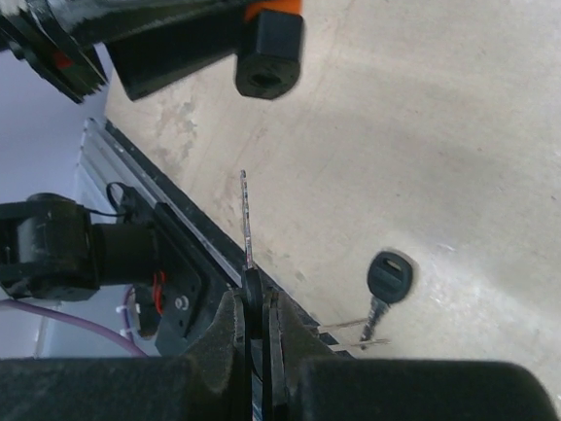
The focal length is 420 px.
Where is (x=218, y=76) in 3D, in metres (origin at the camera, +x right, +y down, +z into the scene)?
(-0.057, -0.121, 0.383)

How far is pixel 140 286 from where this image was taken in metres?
0.44

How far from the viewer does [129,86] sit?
0.593ft

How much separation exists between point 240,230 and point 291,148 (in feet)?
0.28

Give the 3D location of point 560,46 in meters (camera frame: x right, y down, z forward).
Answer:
(0.122, -0.072, 0.188)

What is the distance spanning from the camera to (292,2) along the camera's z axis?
0.14 m

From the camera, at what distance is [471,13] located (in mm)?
217

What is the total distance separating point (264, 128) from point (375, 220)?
12.5cm

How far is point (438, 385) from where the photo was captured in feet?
0.11

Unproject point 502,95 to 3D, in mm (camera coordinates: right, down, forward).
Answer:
(105, -55, 205)

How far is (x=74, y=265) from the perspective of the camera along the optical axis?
0.34m

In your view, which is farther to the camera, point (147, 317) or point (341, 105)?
point (147, 317)

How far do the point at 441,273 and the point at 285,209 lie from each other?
0.409ft

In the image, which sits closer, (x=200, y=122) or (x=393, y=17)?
(x=393, y=17)

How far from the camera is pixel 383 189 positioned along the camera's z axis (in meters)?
0.25

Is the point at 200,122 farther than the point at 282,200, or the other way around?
the point at 200,122

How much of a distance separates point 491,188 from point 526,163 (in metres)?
0.02

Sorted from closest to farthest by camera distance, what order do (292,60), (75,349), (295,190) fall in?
(292,60) → (295,190) → (75,349)

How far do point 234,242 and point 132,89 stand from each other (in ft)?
0.64

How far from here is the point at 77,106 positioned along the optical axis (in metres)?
0.61

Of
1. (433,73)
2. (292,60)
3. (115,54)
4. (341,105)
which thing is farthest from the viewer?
(341,105)

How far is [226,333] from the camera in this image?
0.10 meters

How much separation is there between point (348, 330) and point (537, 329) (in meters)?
0.11
